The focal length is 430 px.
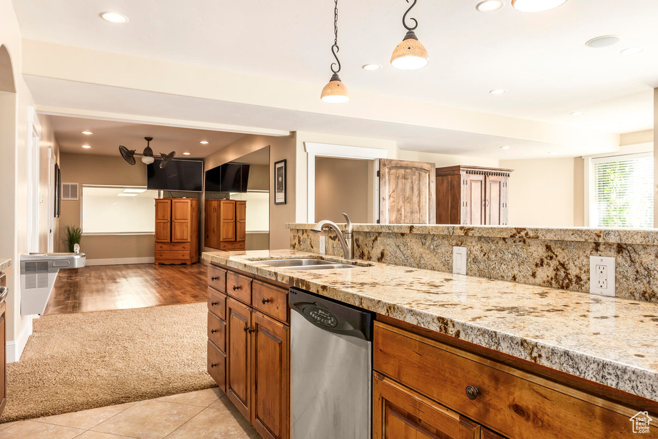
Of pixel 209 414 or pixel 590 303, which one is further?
pixel 209 414

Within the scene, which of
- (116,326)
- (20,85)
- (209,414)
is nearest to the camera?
(209,414)

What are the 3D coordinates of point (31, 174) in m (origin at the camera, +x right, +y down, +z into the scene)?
(-2.79, -0.42, 3.98)

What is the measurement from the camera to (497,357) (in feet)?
2.95

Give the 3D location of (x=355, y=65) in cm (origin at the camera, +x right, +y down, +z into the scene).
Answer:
(24, -144, 398)

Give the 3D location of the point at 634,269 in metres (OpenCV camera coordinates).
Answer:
(0.87, 0.14, 1.21)

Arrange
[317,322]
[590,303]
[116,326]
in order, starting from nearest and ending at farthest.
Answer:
[590,303] → [317,322] → [116,326]

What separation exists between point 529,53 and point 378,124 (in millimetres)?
1865

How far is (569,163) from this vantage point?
8.02 meters

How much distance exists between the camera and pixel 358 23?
10.3 ft

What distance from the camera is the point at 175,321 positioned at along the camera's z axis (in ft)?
14.9

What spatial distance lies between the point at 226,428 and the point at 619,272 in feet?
6.61

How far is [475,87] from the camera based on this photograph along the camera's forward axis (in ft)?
15.3

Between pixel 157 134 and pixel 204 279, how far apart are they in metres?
2.64

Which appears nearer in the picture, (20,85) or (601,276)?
(601,276)

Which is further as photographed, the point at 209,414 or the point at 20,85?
the point at 20,85

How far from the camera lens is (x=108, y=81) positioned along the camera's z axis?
3676 mm

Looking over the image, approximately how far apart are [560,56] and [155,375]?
4226 millimetres

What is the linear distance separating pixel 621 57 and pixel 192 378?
4.46m

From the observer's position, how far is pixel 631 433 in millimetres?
669

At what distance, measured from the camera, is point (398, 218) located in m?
6.35

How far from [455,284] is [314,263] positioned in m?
1.27

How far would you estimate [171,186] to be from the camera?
10117 mm
